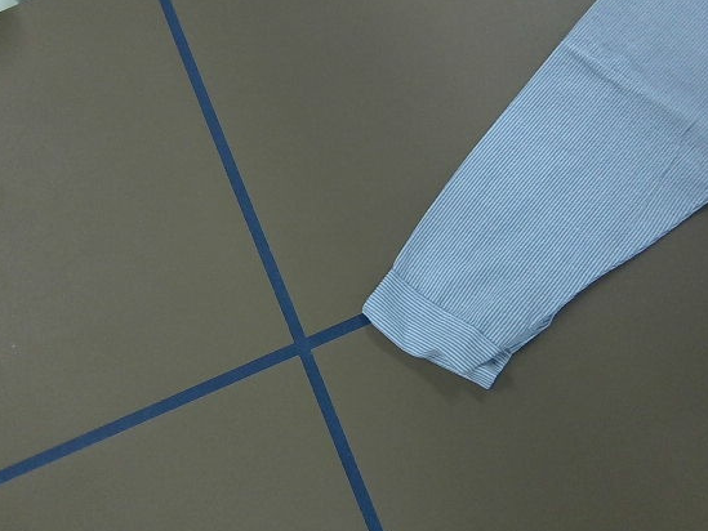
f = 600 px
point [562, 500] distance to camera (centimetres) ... 44.2
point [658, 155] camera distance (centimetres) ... 48.3
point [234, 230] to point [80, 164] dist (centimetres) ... 15.2
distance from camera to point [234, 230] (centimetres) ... 50.1
